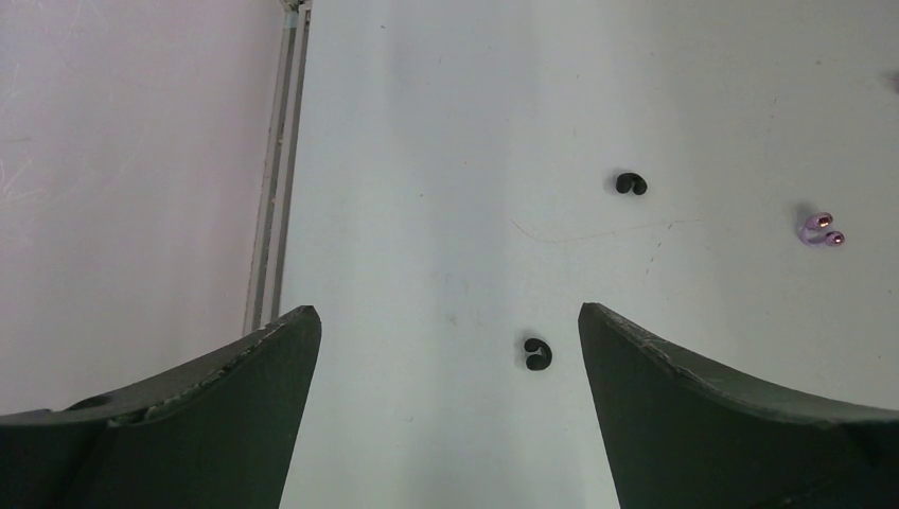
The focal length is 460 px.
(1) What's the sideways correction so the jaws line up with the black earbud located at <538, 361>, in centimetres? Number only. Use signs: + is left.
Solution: -7
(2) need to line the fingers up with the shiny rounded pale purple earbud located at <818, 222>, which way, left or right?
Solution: right
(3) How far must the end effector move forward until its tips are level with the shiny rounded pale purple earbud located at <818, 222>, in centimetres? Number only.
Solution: 18
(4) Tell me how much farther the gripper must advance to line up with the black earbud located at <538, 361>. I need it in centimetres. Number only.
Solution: 9
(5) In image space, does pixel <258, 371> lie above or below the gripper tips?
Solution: below
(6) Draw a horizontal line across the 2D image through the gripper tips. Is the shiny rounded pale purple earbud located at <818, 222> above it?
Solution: yes
